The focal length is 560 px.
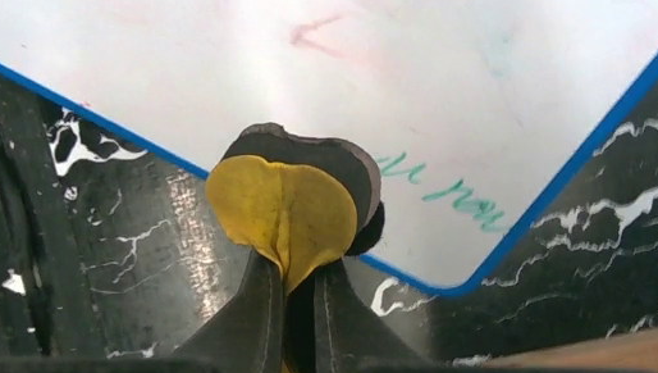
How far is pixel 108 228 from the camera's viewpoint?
27.8cm

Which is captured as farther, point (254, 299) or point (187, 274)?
point (187, 274)

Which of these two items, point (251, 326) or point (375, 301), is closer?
point (251, 326)

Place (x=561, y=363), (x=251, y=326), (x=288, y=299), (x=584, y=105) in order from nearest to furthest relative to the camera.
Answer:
(x=251, y=326) < (x=288, y=299) < (x=584, y=105) < (x=561, y=363)

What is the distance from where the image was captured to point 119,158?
0.28 m

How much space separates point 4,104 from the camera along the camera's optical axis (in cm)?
28.0

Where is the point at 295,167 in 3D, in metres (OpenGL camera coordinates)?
(-0.007, 0.004, -0.115)

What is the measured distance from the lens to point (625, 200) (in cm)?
28.6

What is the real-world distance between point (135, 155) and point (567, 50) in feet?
0.66

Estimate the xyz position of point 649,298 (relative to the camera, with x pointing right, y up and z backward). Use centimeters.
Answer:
(16.2, -5.6, -28.5)

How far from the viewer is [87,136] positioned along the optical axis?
0.28m

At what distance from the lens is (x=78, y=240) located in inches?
10.92

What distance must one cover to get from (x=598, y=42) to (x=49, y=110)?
9.86 inches

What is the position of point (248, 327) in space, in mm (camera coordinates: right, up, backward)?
(-13, -23, -91)

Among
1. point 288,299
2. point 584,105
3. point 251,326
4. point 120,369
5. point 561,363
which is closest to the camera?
point 120,369

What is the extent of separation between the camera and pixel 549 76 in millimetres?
195

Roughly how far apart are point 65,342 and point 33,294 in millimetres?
30

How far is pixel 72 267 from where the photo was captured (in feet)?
0.91

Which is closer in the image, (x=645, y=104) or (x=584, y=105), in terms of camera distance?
(x=584, y=105)

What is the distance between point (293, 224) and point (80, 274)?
203mm

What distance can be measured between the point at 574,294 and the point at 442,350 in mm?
73

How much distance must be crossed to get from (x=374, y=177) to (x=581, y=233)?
0.20 m

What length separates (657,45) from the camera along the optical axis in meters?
0.18
